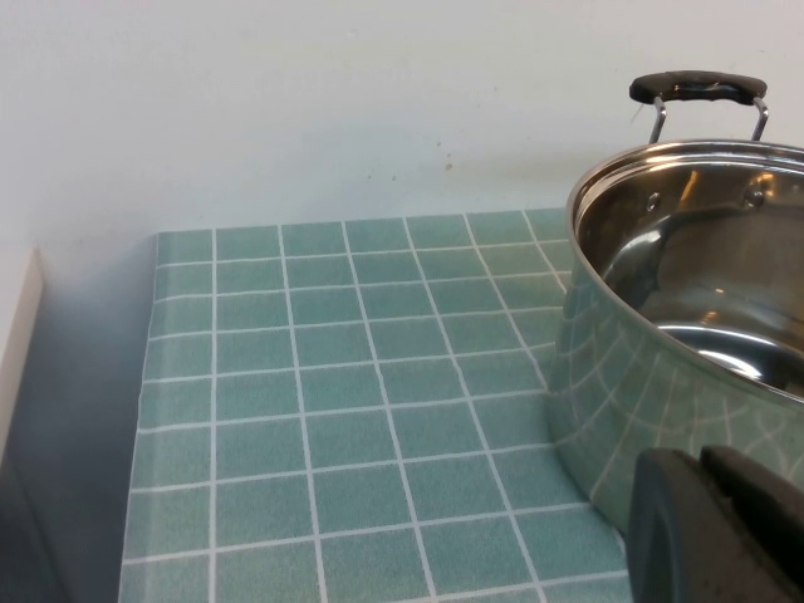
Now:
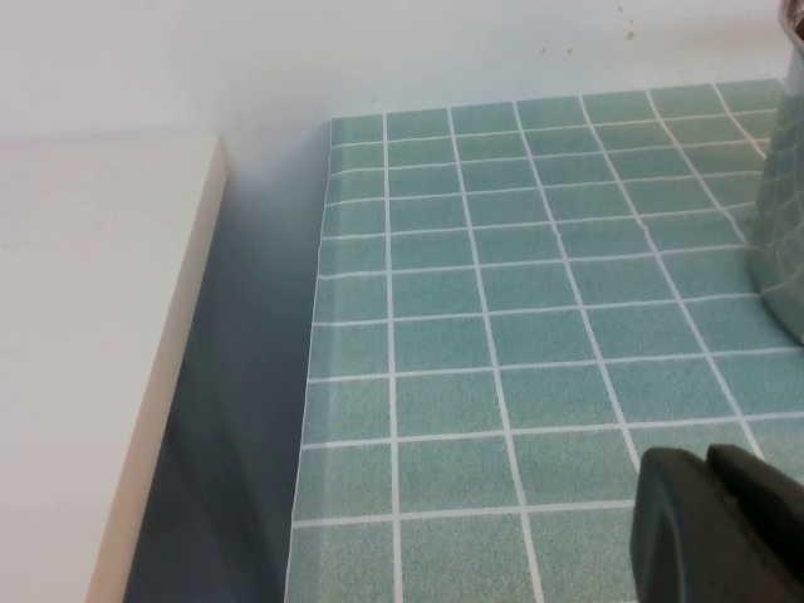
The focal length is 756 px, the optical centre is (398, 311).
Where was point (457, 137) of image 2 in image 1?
[287, 259]
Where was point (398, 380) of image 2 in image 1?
[219, 556]
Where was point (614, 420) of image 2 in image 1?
[426, 592]
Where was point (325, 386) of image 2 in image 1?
[142, 567]
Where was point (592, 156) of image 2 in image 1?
[414, 286]
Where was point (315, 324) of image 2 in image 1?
[133, 491]
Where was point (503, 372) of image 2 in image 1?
[324, 541]
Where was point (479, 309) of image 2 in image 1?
[303, 466]
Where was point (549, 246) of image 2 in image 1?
[372, 390]
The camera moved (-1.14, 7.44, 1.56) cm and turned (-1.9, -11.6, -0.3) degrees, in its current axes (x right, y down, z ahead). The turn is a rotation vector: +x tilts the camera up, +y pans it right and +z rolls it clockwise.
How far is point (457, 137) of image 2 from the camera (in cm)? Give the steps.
Match in image 1: (287, 259)
Lens distortion: small
With the camera's turn undone = (287, 259) rotated by (1.9, 11.6, 0.3) degrees = (441, 234)
Shift in y = 234 - 137 = 97 px
Pixels from centre = 234 - 311 = -77 px
Depth = (focal length * move down - pixels from centre * move ahead) / shift = (756 * 7.44 - (-77) * 1.56) / 97 = (5624.64 - (-120.12)) / 97 = 5744.76 / 97 = 59.2 cm
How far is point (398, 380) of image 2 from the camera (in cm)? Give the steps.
Match in image 1: (219, 556)
Lens distortion: small
With the camera's turn undone = (219, 556) rotated by (1.9, 11.6, 0.3) degrees = (375, 522)
Shift in y = 522 - 380 = 142 px
Pixels from centre = 522 - 311 = 211 px
Depth = (focal length * move down - pixels from centre * move ahead) / shift = (756 * 7.44 - 211 * 1.56) / 142 = (5624.64 - 329.16) / 142 = 5295.48 / 142 = 37.3 cm
